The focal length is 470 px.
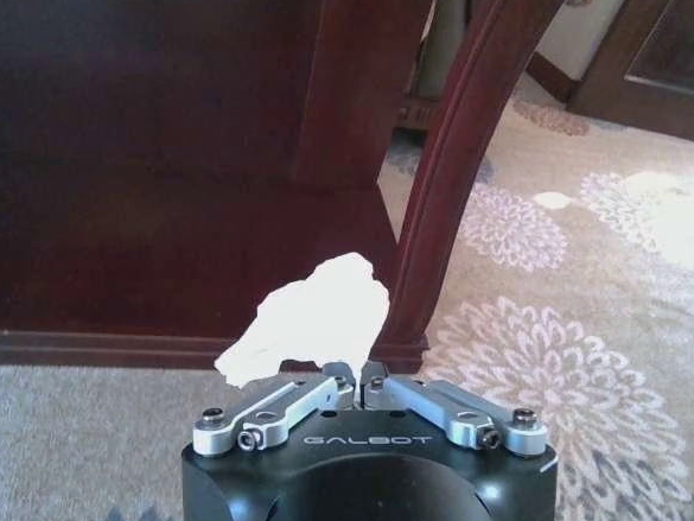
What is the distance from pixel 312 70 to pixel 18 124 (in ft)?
1.744

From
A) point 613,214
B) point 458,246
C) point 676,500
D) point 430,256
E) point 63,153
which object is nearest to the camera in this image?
point 430,256

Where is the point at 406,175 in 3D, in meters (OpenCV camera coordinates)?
(0.155, -0.225, 1.230)

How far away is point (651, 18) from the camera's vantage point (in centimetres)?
164.9

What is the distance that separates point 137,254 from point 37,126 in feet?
1.078

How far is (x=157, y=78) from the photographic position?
0.786 meters

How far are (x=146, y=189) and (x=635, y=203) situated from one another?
1.345m

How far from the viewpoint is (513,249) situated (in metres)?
1.082

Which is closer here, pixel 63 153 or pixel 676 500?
pixel 676 500

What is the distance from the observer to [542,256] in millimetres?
1088

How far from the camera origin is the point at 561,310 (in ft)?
3.170

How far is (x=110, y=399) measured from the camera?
61.1cm

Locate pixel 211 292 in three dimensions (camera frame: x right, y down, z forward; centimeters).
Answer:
(-20.8, 4.9, 70.6)

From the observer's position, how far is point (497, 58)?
48.4cm

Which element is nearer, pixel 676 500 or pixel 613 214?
pixel 676 500

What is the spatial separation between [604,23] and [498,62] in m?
1.654

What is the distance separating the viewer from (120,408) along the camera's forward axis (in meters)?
0.605
